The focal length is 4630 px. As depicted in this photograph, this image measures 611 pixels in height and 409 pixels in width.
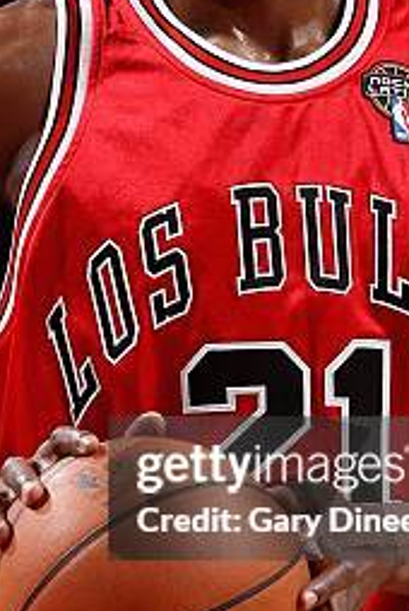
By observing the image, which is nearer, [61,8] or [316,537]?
[316,537]

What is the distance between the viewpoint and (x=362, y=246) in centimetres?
592

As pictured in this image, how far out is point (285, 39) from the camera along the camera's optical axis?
6386 millimetres

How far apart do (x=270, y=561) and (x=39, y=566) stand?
253 mm

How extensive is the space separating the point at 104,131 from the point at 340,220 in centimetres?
33

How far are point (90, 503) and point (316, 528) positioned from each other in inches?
13.2

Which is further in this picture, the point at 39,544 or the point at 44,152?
the point at 44,152

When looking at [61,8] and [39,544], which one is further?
[61,8]

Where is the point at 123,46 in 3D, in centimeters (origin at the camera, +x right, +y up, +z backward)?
(-11, 34, -617)

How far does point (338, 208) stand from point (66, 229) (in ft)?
1.15

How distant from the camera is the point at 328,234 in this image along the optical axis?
591 cm

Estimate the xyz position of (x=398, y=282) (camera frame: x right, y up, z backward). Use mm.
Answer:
(249, 29, -5948)

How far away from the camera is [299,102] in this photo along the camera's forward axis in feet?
20.1

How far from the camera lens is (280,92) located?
6133 mm

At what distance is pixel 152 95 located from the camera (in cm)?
608

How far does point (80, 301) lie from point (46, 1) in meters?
0.51

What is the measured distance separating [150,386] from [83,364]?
11 centimetres

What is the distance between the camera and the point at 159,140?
19.6 ft

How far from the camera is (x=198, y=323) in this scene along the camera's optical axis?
5.86 metres

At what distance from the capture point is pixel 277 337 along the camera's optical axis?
584 centimetres

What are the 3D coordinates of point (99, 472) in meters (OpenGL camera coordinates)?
(-0.11, -0.18, -5.09)
